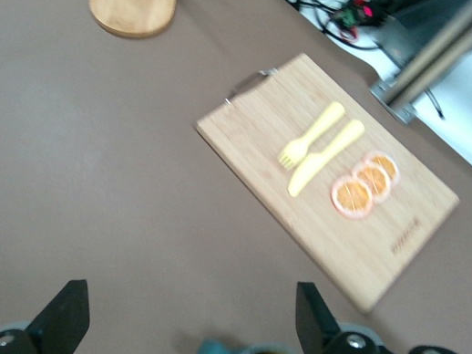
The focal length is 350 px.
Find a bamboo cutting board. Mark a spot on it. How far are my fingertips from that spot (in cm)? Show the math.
Where the fingertips would meet: pixel (192, 302), depth ≈ 16.4 cm
Bamboo cutting board: pixel (364, 253), depth ≈ 46.1 cm
Forward = object depth - fingertip depth = 46.1 - 16.4 = 29.7 cm
Right of the fingertips ≈ 20.7 cm
Down from the fingertips ≈ 4.9 cm
Total distance = sqrt(forward^2 + right^2 + down^2) = sqrt(29.7^2 + 20.7^2 + 4.9^2) = 36.5 cm
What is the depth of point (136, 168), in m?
0.476
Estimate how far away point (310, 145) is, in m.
0.513
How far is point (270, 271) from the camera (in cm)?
44.5
